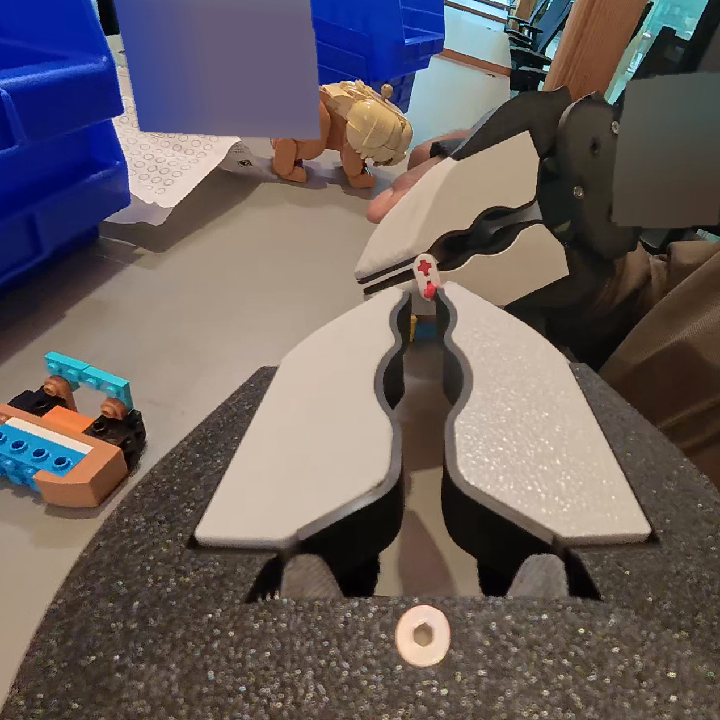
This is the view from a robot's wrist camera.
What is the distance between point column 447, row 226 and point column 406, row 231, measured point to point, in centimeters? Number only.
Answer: 1.6
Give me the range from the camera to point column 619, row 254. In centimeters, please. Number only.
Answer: 19.0
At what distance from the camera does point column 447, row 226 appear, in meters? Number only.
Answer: 0.158
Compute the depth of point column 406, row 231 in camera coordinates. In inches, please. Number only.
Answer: 6.1
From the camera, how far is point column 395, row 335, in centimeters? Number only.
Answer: 10.4
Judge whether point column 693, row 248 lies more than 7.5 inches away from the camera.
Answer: yes
